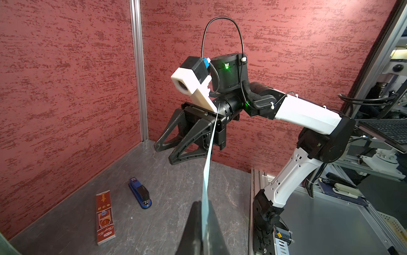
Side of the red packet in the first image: left.
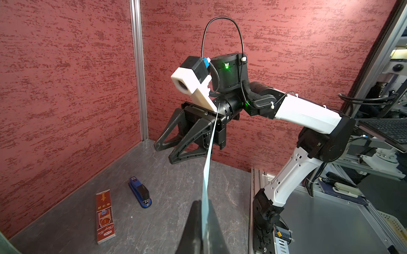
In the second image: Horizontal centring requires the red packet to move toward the right.
